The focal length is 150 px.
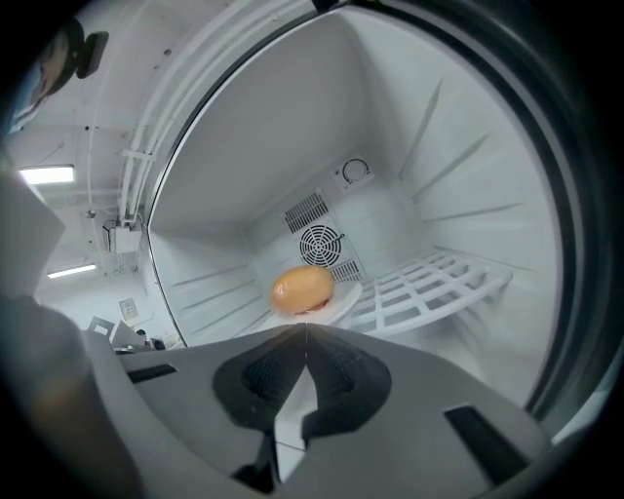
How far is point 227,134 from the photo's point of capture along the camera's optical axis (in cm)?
12.1

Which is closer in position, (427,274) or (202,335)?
(427,274)

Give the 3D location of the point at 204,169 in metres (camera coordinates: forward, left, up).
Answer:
(0.146, 0.129, 0.101)

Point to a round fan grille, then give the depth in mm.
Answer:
(322, 245), 276 mm

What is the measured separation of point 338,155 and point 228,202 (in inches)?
8.29

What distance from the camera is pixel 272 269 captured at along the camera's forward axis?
1.082 feet

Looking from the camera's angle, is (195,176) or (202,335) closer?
(195,176)

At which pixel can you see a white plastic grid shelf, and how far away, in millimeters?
[429,282], 119 millimeters

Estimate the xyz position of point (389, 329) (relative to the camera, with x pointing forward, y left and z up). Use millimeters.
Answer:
(91, -58, -57)

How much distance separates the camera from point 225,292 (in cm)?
25.5

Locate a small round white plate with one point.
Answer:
(343, 297)

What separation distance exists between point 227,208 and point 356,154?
251 millimetres

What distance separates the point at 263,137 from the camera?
0.482ft

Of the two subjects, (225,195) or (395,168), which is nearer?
(395,168)

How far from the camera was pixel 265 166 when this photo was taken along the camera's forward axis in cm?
19.6

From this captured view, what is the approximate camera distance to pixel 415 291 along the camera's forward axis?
0.119 m

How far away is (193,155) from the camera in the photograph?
0.121 meters

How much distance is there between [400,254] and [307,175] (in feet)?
0.717

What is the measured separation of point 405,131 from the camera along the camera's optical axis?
108 mm

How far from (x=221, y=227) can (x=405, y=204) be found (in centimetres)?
35.6
